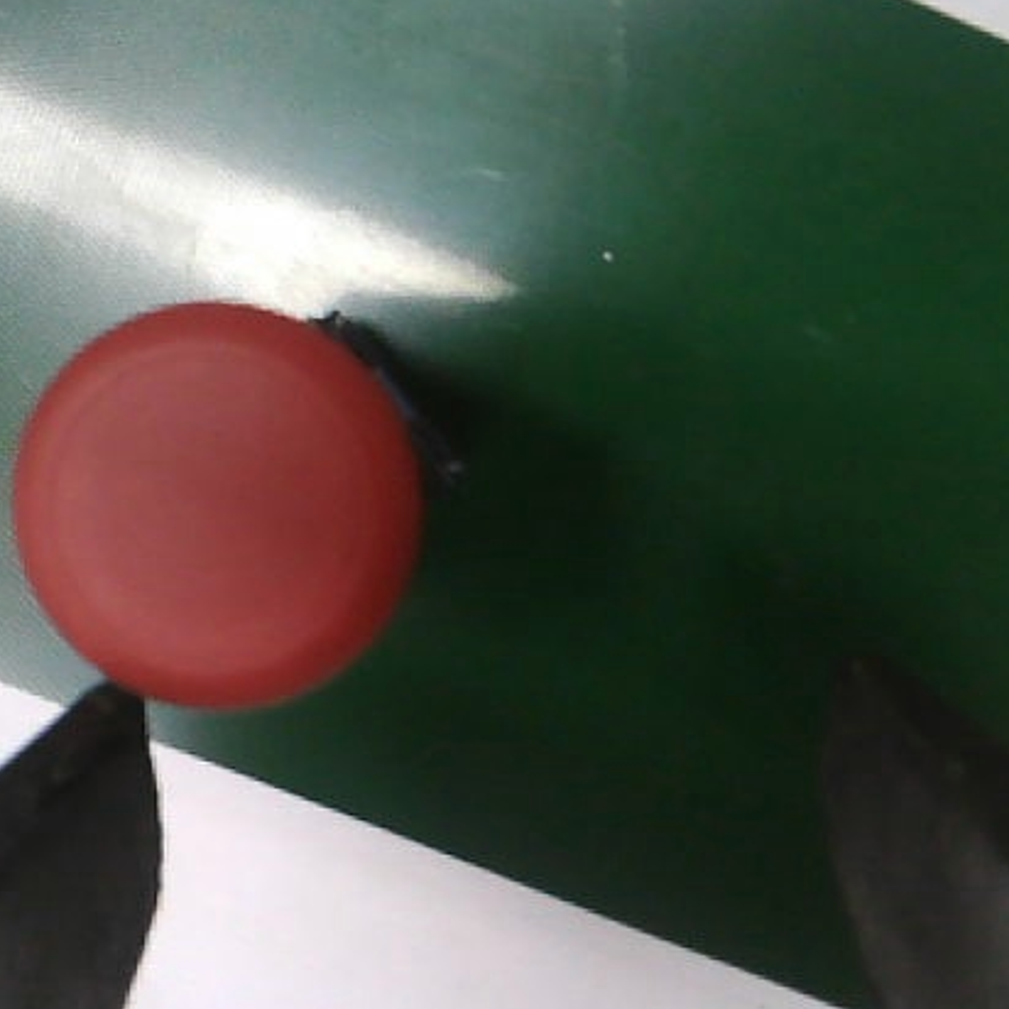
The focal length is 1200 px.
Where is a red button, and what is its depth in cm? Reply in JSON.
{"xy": [221, 471], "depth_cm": 10.1}
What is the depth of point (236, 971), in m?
0.262
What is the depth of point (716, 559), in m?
0.186
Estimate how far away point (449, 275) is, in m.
0.182
